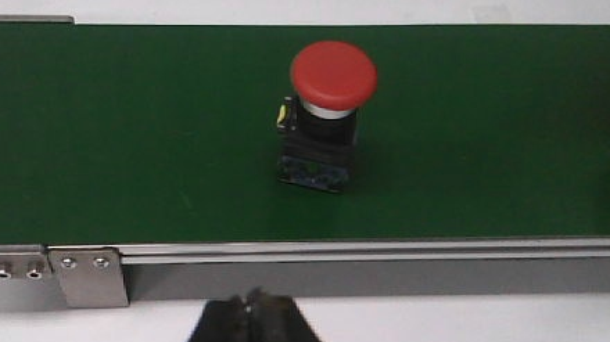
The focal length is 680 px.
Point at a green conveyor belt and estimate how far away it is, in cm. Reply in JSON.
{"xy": [64, 135], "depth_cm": 36.2}
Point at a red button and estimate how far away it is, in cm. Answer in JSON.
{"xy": [332, 72], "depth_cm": 30.1}
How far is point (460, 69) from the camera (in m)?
0.399
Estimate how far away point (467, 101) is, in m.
0.386
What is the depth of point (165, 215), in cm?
33.8
